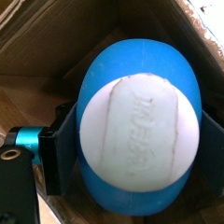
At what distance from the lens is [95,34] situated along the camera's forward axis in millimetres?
198

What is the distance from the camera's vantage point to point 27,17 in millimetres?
90

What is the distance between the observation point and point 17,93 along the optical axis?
0.129m

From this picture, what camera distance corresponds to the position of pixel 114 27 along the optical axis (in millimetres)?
227

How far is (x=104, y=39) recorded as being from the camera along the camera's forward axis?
0.780 feet

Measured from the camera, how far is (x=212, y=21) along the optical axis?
0.227m

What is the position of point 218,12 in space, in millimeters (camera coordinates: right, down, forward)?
(121, -112, 225)

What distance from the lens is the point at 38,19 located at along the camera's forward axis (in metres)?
0.099

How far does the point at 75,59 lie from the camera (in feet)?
0.732

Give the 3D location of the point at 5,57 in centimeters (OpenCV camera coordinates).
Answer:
(-5.6, -2.9, 10.8)

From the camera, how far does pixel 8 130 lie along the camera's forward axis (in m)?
0.087
